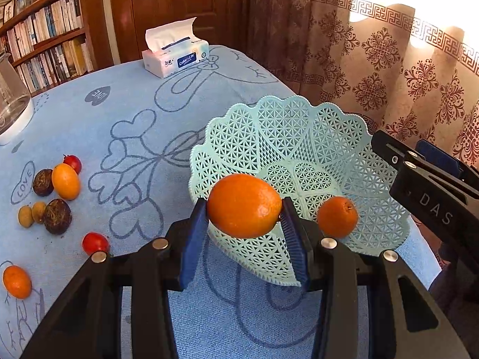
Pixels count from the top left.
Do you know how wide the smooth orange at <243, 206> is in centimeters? 3.8 centimetres
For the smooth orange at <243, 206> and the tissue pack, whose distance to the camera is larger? the tissue pack
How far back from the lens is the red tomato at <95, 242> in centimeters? 14.6 centimetres
